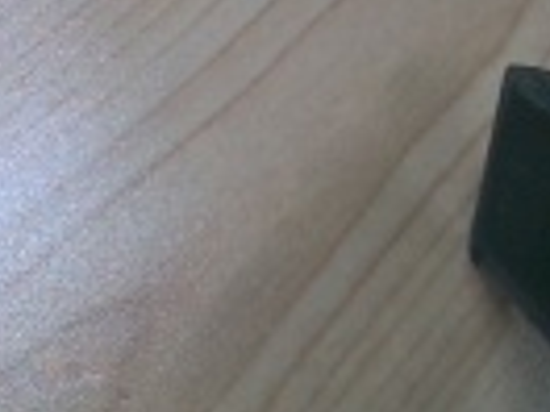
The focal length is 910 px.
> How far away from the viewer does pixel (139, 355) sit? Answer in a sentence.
From the look of it, pixel (139, 355) is 9.9 centimetres from the camera.
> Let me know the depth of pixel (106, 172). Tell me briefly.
The picture puts pixel (106, 172) at a depth of 10.5 centimetres.
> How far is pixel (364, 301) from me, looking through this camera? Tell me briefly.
In camera coordinates, pixel (364, 301) has a depth of 10.8 centimetres.
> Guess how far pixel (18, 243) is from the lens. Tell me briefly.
Along the camera's viewing axis, pixel (18, 243) is 10.0 centimetres out.
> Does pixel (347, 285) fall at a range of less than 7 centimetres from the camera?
No
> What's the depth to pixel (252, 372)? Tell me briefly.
The camera is separated from pixel (252, 372) by 10.2 centimetres.
